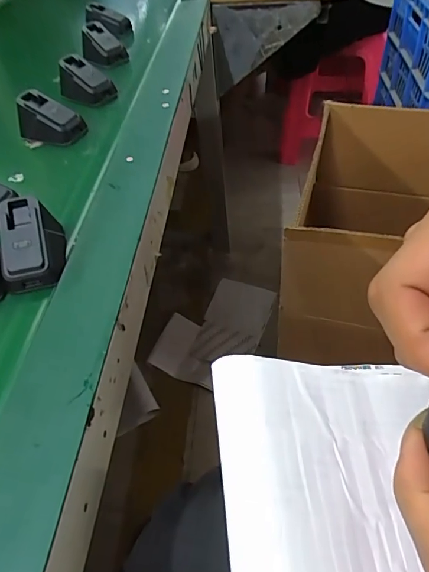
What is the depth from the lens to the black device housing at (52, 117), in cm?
44.9
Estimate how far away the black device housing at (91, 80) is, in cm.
51.0
